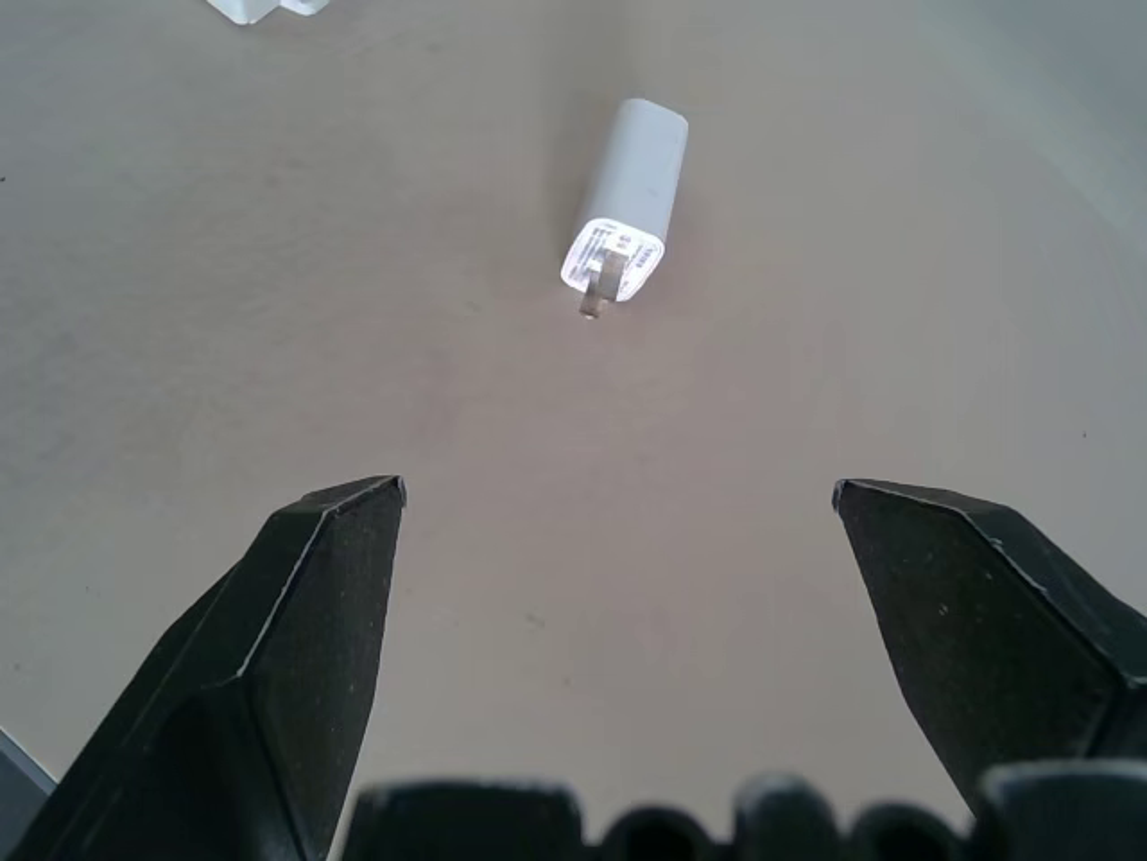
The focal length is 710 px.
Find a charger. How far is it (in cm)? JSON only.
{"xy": [628, 194], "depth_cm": 19.9}
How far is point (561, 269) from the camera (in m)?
0.230
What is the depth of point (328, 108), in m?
0.220
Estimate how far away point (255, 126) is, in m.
0.211
